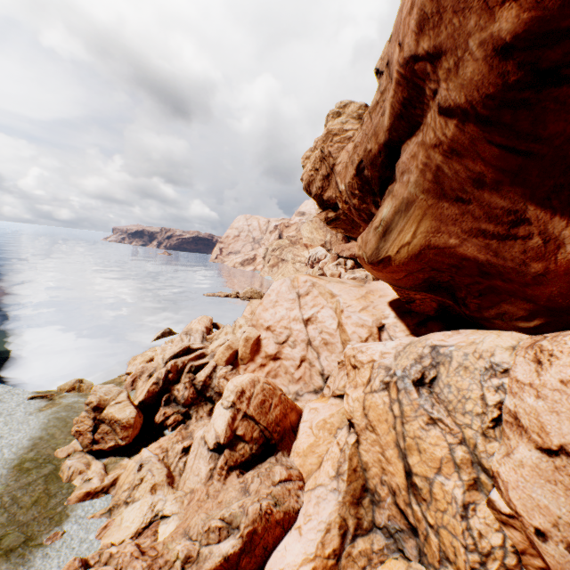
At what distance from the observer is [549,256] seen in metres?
7.20

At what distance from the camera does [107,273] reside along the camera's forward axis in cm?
7431

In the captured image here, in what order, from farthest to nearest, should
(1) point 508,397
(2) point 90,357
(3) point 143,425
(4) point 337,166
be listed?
(4) point 337,166
(2) point 90,357
(3) point 143,425
(1) point 508,397

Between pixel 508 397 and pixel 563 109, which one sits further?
pixel 508 397

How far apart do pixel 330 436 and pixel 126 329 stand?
31.8 meters

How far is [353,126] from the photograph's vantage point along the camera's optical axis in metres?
44.0

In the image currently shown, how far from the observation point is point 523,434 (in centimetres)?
706

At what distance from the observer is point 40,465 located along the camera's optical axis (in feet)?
44.5

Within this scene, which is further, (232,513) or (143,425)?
(143,425)

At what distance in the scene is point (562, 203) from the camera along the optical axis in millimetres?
6715

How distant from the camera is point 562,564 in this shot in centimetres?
599

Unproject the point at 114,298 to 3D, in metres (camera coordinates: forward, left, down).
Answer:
(50.19, 30.03, 2.43)

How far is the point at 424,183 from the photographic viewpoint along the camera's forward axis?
8.73 meters

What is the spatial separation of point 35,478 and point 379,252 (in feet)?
59.3

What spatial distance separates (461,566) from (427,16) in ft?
45.9

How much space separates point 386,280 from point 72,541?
642 inches

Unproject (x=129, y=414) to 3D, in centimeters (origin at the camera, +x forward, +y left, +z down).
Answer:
(1520, 829, 691)

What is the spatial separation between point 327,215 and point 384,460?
42.9 meters

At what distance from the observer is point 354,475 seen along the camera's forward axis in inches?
427

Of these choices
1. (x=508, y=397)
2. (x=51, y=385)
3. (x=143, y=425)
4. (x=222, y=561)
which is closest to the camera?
(x=508, y=397)

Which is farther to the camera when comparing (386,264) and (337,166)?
(337,166)

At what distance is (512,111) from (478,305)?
18.7 feet

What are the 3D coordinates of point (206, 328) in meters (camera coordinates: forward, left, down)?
(23.23, 6.43, 3.52)
